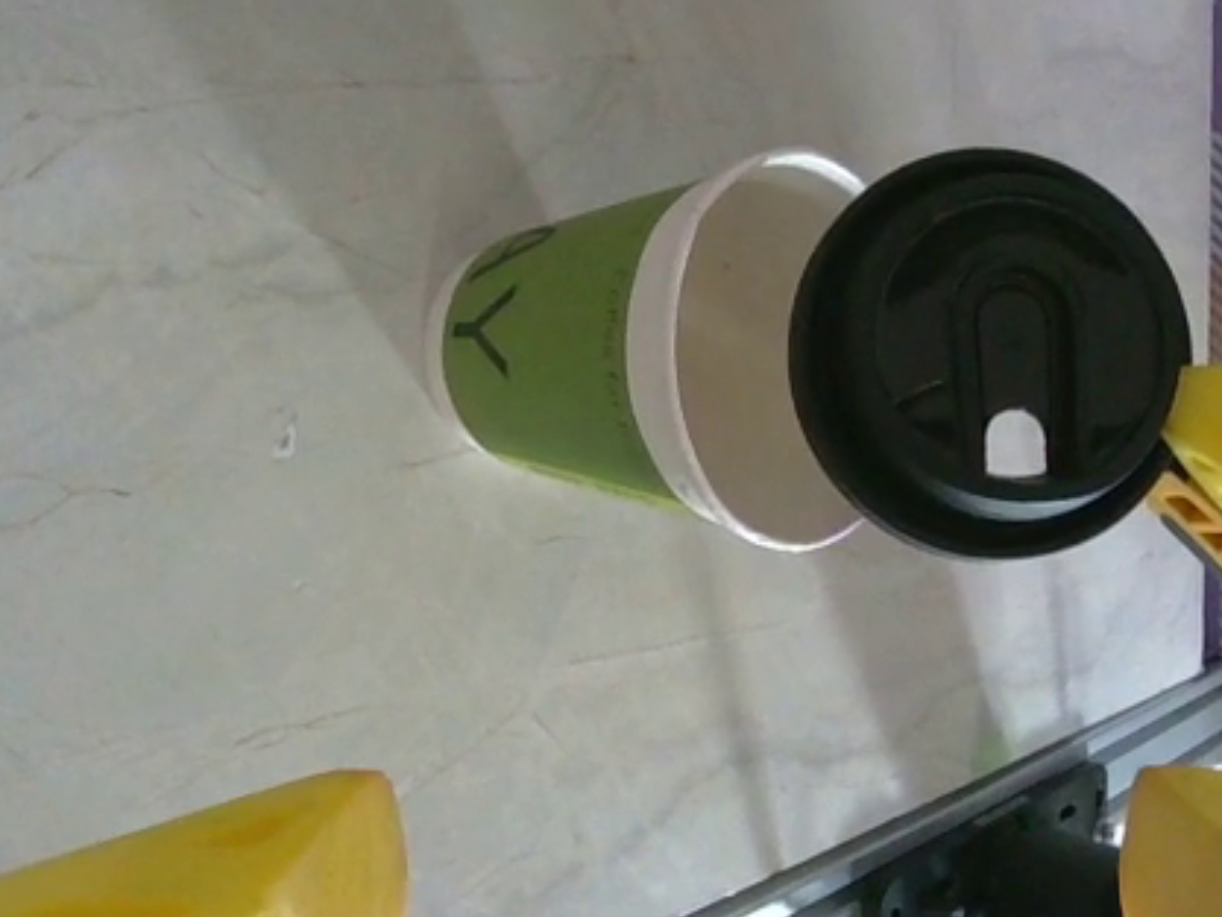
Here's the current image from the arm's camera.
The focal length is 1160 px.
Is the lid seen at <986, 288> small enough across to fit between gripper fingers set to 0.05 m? no
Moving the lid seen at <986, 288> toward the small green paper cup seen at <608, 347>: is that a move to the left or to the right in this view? left
